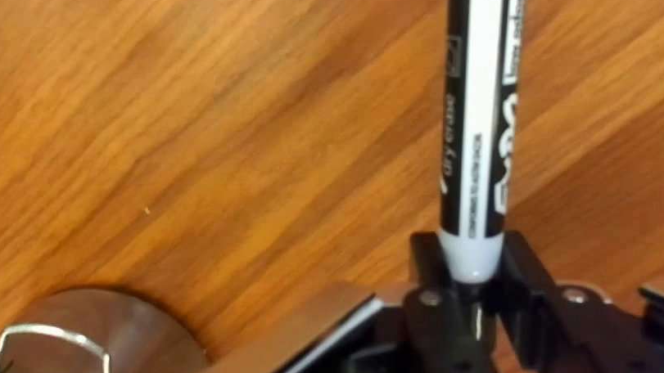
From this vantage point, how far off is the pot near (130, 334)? Approximately 22.4 cm.
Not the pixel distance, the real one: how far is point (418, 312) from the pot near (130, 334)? Around 14.3 cm.
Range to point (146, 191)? I'd say 22.5 cm.
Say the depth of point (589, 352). Estimated at 9.8 cm.
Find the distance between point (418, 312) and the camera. Looks like 11.8 cm.
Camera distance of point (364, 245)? 22.2 cm or so.
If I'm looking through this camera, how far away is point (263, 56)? It's roughly 19.9 cm from the lens.
